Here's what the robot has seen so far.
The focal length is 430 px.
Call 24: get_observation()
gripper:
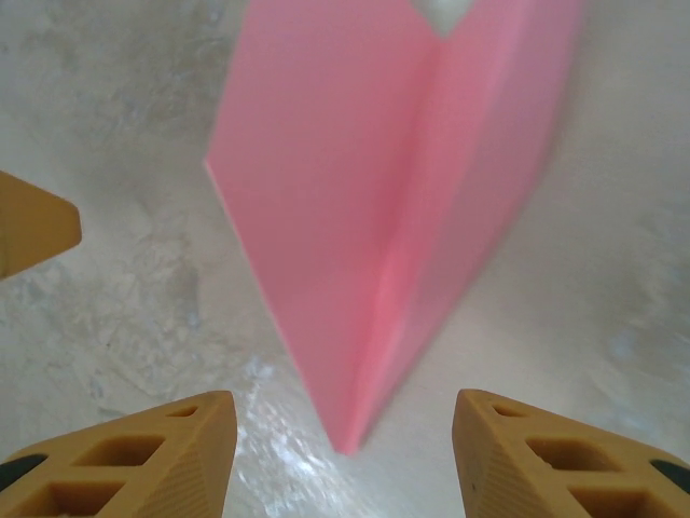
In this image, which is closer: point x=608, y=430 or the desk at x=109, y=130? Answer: Point x=608, y=430
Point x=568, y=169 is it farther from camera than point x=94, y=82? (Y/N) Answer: N
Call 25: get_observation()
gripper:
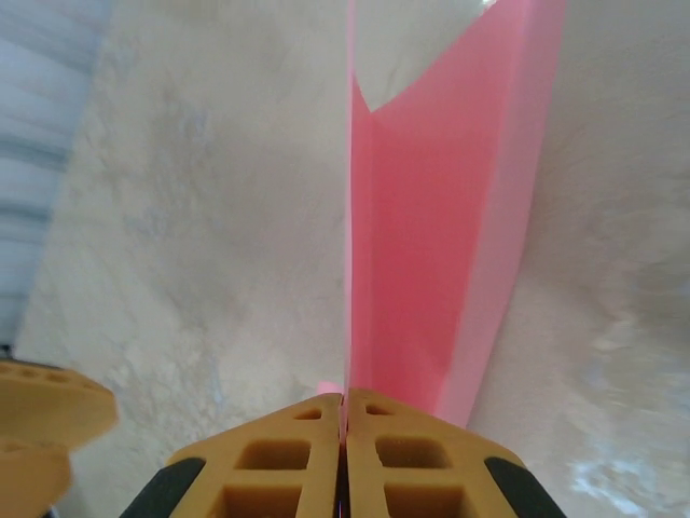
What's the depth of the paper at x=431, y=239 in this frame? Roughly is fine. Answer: 18 centimeters
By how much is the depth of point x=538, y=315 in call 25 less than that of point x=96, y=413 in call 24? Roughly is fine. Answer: 9 centimeters
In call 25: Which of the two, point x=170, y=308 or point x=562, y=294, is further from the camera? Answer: Point x=170, y=308
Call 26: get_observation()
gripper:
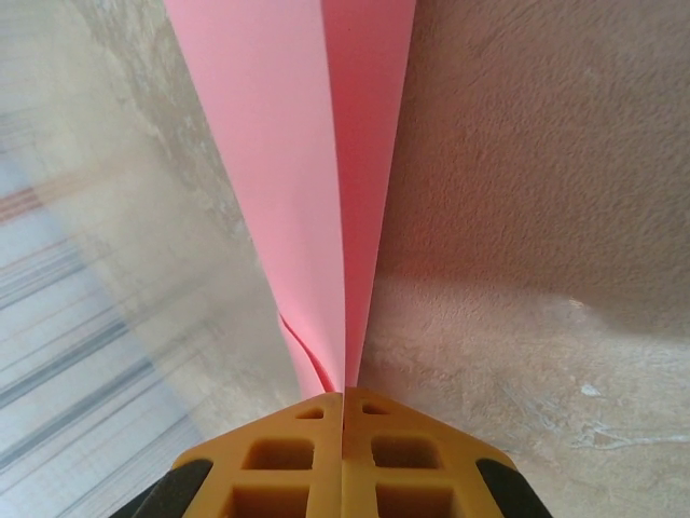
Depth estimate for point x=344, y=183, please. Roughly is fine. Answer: 10 centimeters
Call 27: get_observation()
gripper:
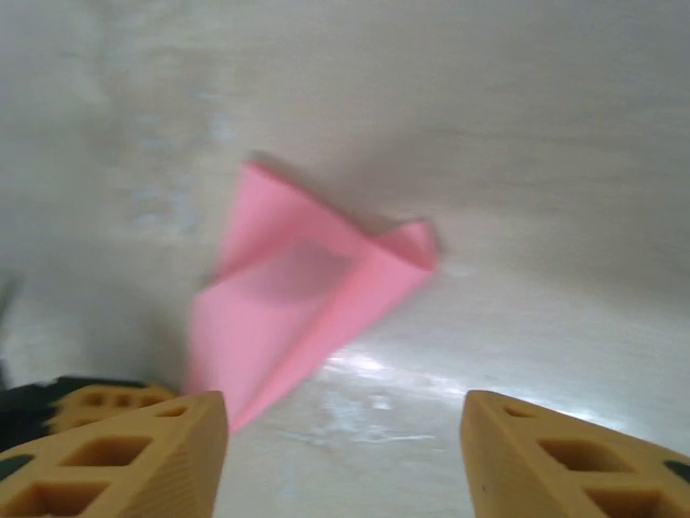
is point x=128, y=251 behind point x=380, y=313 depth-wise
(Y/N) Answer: Y
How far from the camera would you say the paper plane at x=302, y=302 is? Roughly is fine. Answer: 16 centimeters
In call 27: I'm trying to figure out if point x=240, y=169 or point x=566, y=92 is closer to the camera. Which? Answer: Point x=566, y=92
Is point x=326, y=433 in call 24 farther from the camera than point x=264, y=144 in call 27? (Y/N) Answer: Y
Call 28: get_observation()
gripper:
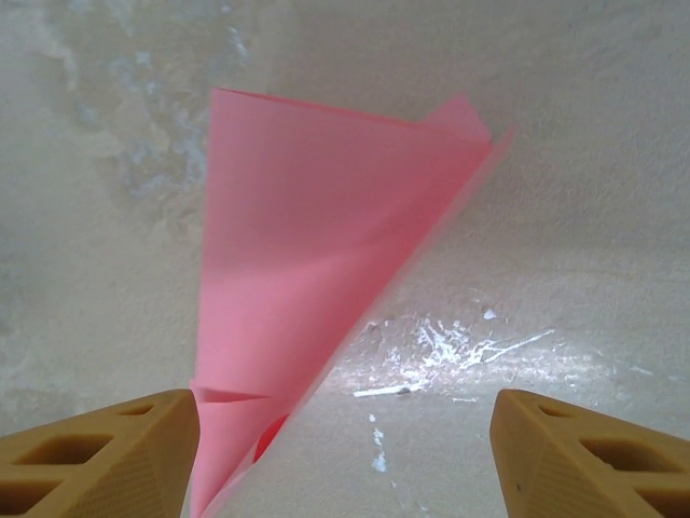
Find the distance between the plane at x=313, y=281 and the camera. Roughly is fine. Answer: 15 centimeters
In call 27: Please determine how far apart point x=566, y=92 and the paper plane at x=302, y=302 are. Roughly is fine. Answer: 11 centimeters
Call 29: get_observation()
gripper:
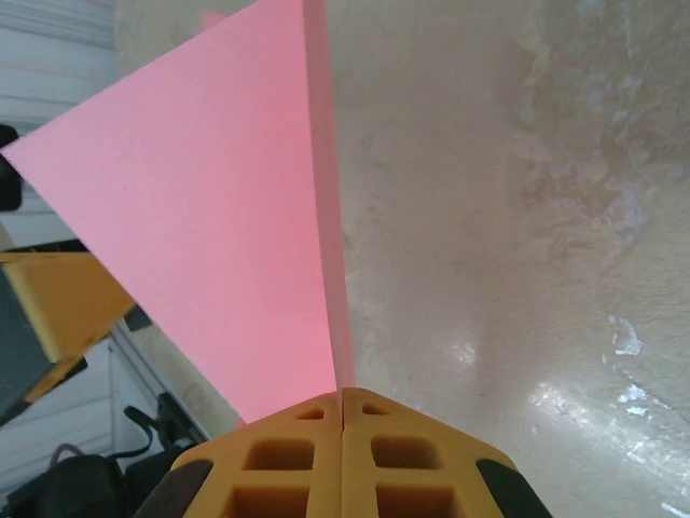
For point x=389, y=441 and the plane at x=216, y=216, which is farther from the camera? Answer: The plane at x=216, y=216
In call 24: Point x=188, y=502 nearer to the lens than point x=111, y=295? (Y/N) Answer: Y
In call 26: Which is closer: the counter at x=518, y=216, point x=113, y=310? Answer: The counter at x=518, y=216
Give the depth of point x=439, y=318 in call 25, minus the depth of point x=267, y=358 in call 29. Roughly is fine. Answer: 5 centimeters
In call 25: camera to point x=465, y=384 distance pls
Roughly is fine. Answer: 16 centimeters
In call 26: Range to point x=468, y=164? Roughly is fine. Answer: 8 centimeters
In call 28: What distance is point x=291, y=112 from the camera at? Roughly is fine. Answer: 14 centimeters
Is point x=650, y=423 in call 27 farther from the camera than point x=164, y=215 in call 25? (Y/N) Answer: N
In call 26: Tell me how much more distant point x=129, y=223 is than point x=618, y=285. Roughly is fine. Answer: 22 centimeters
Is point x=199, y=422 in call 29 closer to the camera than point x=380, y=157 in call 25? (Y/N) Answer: N
